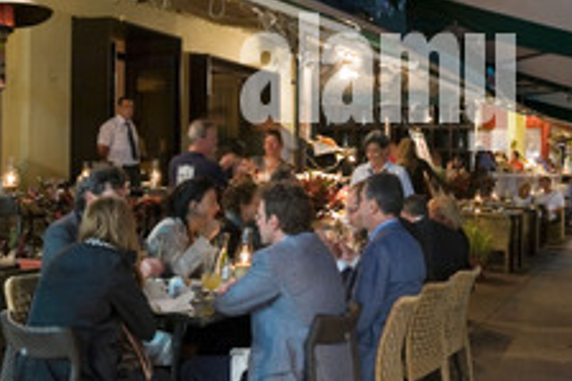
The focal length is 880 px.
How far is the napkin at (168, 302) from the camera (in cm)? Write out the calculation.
Endpoints: (148, 300), (194, 297)
Actual size ≈ 24.1 cm
Apparent size = √((194 - 148)² + (300 - 297)²) = 46 px
Distance = focal length · actual size / apparent size = 880 · 24.1 / 46 = 461.0 cm
